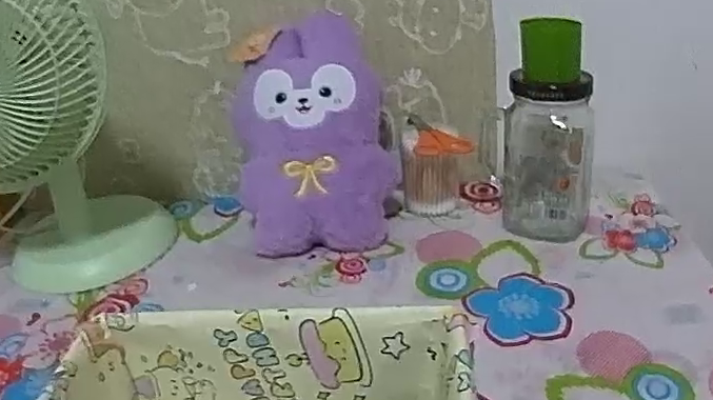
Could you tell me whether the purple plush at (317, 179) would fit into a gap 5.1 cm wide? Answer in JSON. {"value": false}
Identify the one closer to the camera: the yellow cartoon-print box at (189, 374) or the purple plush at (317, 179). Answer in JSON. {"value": "yellow cartoon-print box"}
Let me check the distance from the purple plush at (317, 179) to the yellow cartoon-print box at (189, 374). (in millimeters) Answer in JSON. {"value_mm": 248}
